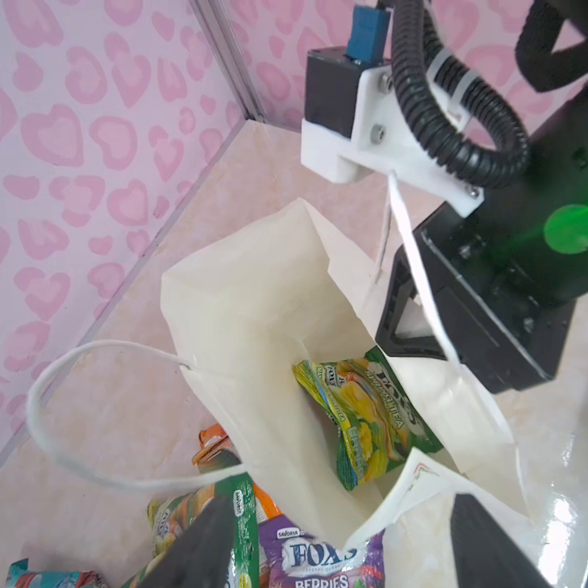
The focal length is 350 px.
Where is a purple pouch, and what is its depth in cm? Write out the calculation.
Position in the image: (327, 584)
Edge pixels: (270, 571), (383, 571)
Span in the image = 383 - 270 = 113 px
Actual span ~ 11.4 cm
Distance from the camera = focal length * actual span / span in the image = 350 * 11.4 / 113 = 35.3 cm
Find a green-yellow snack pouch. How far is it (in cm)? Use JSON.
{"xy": [354, 388], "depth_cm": 36.6}
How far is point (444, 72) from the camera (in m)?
0.127
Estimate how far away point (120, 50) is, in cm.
49.4
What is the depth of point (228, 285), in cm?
26.8
